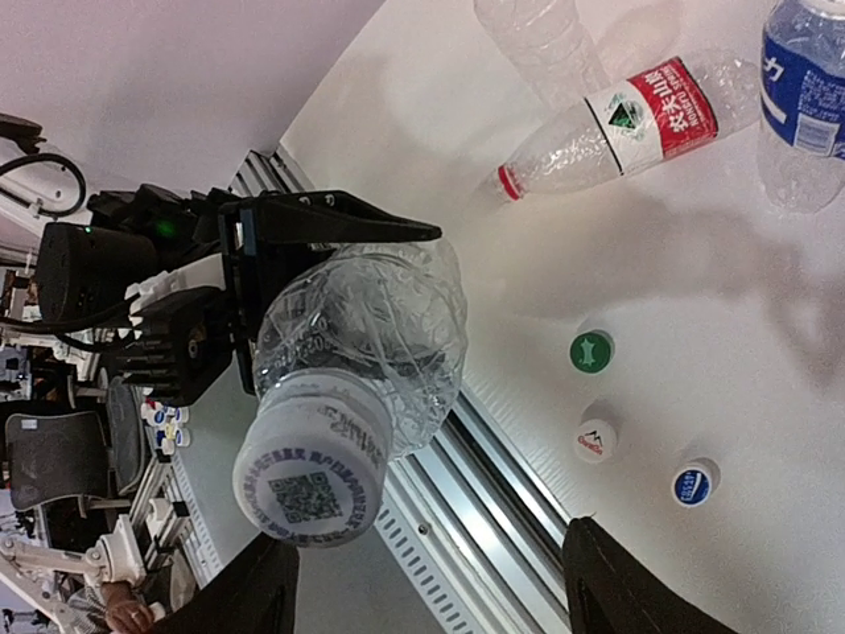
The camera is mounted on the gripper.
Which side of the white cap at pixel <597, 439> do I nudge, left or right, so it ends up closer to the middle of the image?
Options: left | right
right
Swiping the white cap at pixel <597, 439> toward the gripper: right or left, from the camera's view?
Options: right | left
left
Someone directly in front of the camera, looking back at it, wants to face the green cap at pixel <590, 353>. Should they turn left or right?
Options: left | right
left
